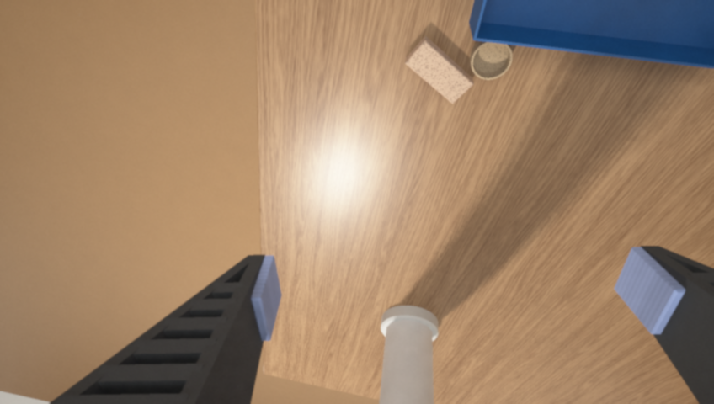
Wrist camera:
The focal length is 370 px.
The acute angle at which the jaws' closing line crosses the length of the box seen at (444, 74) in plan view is 39 deg.
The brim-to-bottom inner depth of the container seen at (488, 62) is 0.4 in.
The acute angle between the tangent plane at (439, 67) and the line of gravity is 90 deg.
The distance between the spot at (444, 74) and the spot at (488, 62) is 1.5 in.
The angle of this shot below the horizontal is 48 deg.
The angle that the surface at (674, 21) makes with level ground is 0 deg.
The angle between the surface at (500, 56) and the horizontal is 0 deg.
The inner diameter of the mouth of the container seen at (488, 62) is 1.1 in.
